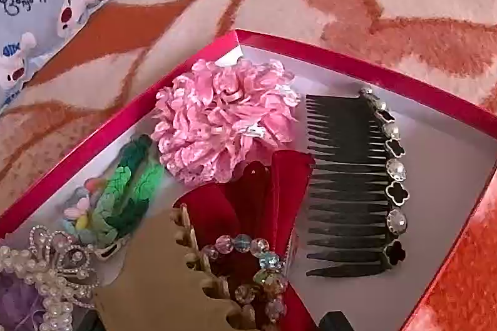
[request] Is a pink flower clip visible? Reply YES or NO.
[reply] YES.
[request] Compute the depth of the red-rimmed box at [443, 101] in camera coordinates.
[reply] 18.2 centimeters.
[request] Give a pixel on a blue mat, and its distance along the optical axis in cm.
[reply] Can't see any blue mat.
